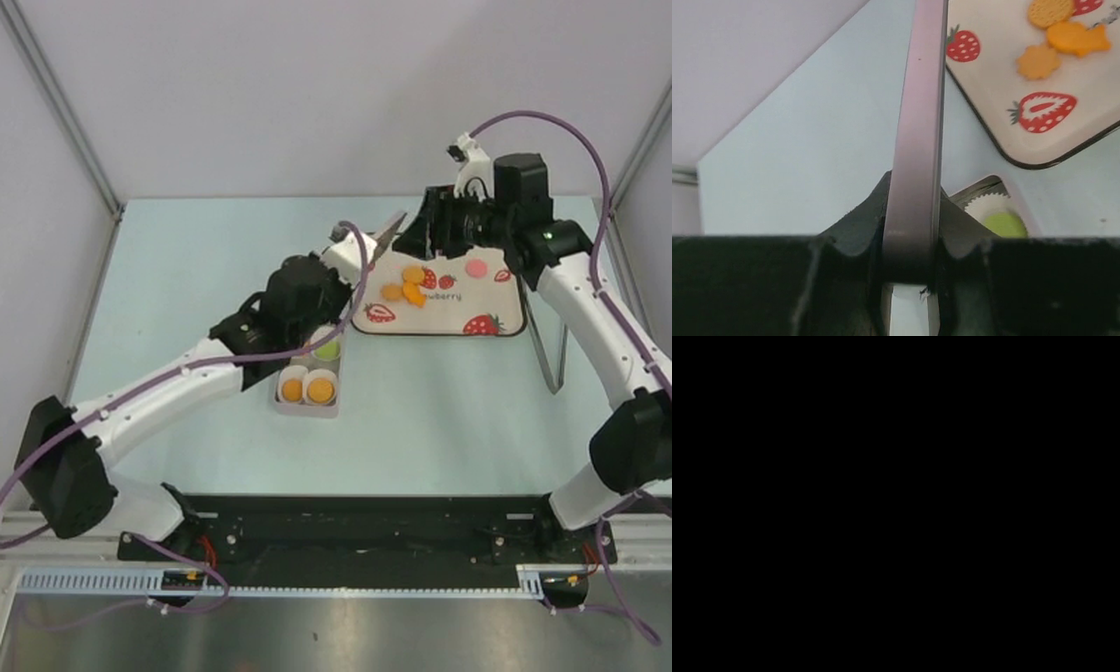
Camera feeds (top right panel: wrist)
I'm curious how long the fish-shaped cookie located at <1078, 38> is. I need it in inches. 2.4 in.
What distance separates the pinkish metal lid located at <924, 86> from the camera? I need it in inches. 3.8 in.
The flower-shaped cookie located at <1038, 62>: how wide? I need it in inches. 1.6 in.
